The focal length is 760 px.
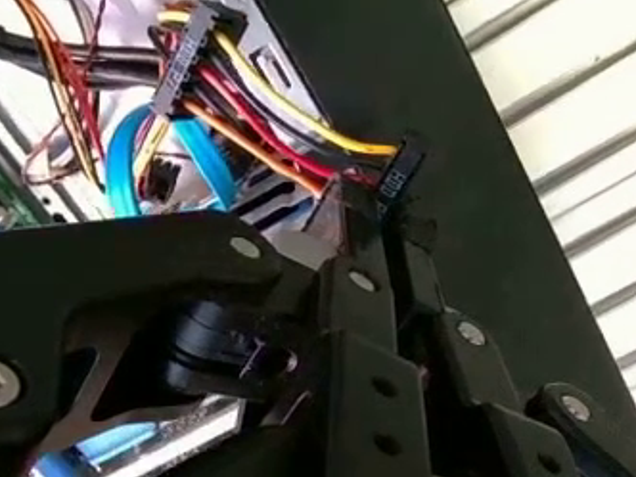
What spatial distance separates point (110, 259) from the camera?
0.10 m

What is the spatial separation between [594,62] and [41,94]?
25.4cm

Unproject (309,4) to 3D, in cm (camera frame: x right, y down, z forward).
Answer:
(-0.2, -5.2, 17.3)

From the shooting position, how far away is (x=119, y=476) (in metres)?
0.25

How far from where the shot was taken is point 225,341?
0.355 feet

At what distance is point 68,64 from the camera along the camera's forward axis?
28.8cm

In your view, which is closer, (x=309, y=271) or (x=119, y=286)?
(x=119, y=286)

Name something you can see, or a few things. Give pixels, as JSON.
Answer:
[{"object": "black cable connector", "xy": [397, 171]}]

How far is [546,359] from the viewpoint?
0.692 ft

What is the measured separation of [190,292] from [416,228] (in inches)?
2.66

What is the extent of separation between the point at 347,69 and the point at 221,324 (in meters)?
0.09

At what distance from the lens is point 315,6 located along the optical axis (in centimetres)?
17.3

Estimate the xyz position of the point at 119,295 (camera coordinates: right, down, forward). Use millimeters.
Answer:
(-24, 7, 91)

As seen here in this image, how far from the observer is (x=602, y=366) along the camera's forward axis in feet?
0.70

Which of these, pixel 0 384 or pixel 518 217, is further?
pixel 518 217

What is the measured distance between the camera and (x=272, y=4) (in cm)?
17.3

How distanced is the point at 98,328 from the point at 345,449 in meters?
0.03

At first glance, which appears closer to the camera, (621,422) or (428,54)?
(428,54)
